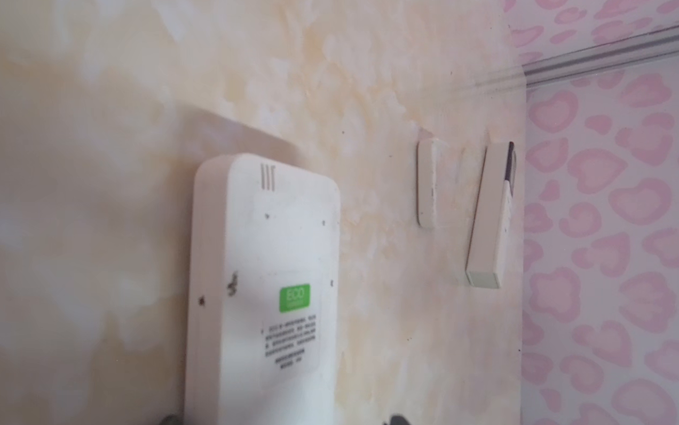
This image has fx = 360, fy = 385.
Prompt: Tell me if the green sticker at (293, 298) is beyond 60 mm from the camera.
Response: Yes.

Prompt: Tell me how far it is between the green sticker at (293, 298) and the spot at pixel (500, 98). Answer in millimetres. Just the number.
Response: 479

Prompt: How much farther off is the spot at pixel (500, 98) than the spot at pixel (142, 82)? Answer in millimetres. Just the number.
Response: 418

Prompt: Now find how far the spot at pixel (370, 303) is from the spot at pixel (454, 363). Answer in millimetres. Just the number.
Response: 173

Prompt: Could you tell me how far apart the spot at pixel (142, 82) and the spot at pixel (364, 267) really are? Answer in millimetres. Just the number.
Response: 128

